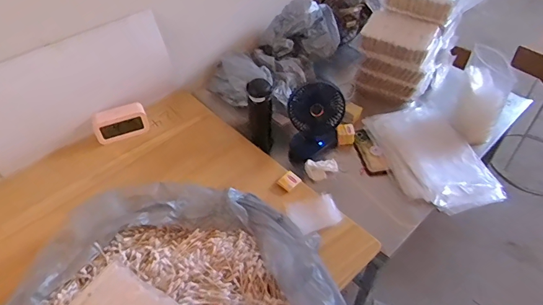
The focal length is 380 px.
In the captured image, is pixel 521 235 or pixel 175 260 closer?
pixel 175 260

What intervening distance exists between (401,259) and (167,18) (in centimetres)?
101.9

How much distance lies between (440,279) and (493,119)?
0.54 m

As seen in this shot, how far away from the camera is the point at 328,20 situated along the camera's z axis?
1.30 metres

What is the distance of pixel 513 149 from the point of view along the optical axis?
1.65 metres

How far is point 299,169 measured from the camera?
1.08m

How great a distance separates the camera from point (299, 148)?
1.06 m

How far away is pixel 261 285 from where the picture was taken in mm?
675

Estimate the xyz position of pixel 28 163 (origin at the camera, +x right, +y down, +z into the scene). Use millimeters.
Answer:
(-618, 28, 973)

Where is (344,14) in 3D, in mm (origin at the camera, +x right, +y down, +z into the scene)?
(270, -511, 1421)

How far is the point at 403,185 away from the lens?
96.4 centimetres

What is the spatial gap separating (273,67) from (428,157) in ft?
1.67

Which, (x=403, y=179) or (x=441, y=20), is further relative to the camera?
(x=441, y=20)

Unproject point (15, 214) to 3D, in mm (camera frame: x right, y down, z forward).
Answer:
(-590, 142, 885)

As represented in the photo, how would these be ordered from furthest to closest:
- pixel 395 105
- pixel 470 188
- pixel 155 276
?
pixel 395 105 > pixel 470 188 > pixel 155 276

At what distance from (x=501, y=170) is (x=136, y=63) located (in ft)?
4.94

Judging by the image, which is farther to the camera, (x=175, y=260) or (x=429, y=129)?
(x=429, y=129)

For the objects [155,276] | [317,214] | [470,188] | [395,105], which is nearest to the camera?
[155,276]

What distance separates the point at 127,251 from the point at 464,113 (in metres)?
0.92

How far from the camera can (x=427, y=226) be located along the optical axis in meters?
1.33

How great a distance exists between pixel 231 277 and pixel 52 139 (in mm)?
650

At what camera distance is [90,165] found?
99.5 cm

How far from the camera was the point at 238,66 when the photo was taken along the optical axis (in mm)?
1118
